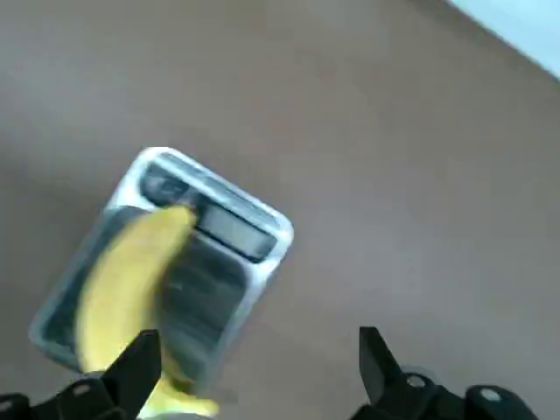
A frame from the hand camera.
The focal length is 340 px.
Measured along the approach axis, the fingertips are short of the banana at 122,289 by 4.0 in.
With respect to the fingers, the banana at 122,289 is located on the left.
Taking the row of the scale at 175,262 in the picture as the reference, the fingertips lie below it.
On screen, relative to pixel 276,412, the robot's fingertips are higher.
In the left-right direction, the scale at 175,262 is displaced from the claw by 3.3 in left.
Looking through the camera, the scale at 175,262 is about 11.5 in away.
